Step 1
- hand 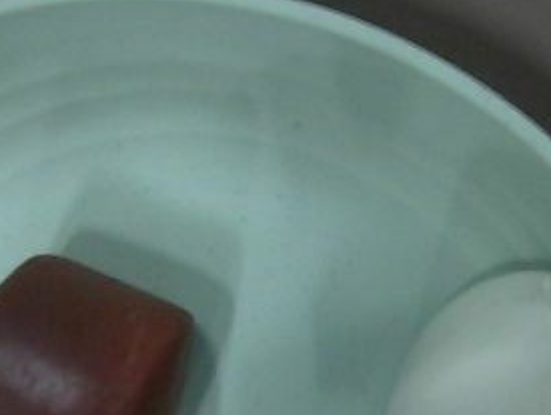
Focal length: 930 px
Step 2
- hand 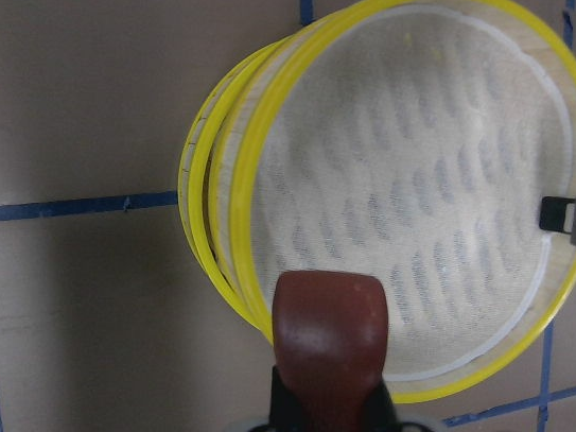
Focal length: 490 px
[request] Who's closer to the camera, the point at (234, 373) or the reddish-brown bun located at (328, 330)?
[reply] the reddish-brown bun located at (328, 330)
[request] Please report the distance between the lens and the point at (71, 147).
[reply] 328 millimeters
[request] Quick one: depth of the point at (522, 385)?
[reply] 489 millimeters
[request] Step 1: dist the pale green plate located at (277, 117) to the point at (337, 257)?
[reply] 29 millimeters
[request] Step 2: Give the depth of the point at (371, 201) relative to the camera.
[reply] 278 millimeters
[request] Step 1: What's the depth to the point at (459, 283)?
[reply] 173 millimeters
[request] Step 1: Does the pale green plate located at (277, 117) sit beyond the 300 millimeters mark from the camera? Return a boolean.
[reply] false
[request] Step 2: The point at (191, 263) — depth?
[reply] 366 millimeters
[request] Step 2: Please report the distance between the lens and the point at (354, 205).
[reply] 276 millimeters
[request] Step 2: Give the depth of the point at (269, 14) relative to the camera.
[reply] 351 millimeters
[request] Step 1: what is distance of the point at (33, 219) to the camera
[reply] 187 millimeters
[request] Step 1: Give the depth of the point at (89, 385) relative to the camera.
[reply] 157 millimeters
